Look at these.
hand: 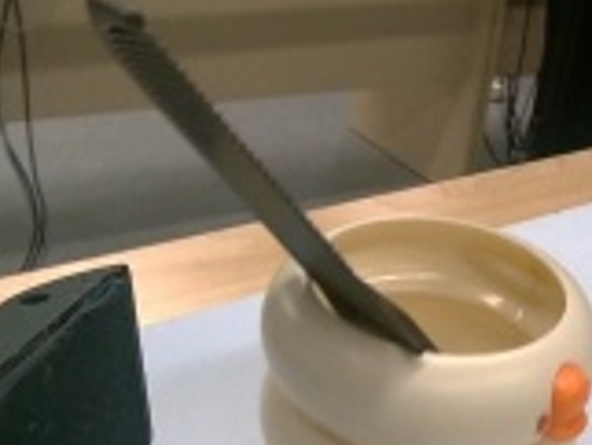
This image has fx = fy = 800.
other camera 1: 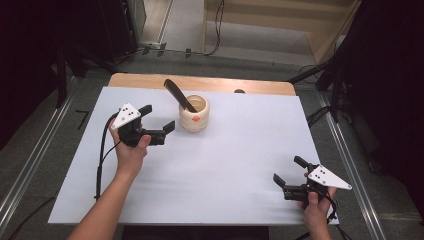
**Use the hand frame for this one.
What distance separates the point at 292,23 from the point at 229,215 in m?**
Somewhere around 0.51 m.

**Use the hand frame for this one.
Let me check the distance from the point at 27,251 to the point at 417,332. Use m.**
Looks like 1.69 m.

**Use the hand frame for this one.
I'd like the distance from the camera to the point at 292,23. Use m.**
Somewhere near 1.68 m.

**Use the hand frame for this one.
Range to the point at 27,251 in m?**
1.80 m, roughly.

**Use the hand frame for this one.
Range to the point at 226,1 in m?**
Around 1.61 m.

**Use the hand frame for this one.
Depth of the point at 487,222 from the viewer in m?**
Close to 0.53 m.

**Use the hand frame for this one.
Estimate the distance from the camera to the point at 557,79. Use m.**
1.51 m or so.

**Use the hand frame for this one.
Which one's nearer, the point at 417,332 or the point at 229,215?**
The point at 417,332, I think.

